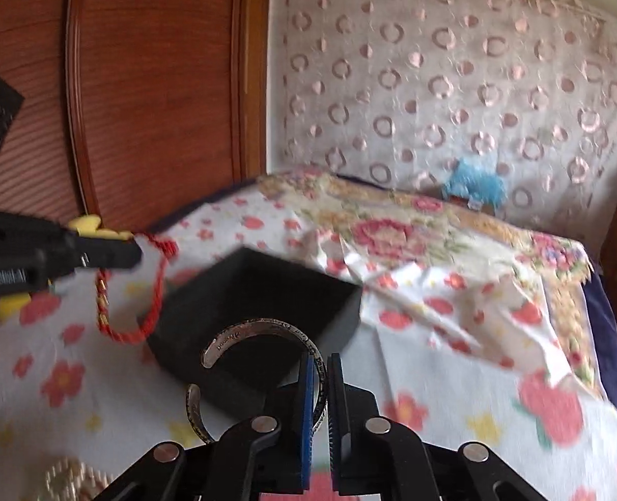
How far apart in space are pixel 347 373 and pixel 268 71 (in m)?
2.31

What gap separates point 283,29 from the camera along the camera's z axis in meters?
1.82

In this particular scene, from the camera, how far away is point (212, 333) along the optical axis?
0.27 meters

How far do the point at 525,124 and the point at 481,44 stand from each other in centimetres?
54.0

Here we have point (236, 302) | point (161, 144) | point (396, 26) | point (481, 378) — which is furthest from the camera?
point (396, 26)

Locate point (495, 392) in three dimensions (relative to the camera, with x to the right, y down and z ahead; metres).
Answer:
(0.154, 0.113, 0.206)

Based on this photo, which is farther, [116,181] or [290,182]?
[290,182]

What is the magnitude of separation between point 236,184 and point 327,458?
4.049ft

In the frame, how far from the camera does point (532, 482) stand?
0.13 meters

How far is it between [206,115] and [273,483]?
125.8 cm

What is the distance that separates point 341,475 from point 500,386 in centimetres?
22.4

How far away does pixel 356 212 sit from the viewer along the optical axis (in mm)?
1203

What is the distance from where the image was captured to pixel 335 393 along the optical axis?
0.09 metres

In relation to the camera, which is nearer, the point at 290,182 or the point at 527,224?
the point at 290,182

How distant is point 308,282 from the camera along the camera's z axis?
0.26 meters

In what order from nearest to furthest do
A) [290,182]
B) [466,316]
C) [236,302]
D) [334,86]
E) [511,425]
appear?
[511,425], [236,302], [466,316], [290,182], [334,86]

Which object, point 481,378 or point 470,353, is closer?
point 481,378

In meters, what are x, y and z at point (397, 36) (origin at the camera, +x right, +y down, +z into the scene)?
(0.520, -1.332, 1.539)

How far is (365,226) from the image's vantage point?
1087 millimetres

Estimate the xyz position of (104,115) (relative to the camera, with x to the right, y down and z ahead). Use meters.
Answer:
(-0.601, -0.417, 0.721)

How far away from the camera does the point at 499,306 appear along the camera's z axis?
0.62 meters

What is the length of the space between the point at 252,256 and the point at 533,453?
29.6 cm

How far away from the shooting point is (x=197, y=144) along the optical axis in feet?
3.64
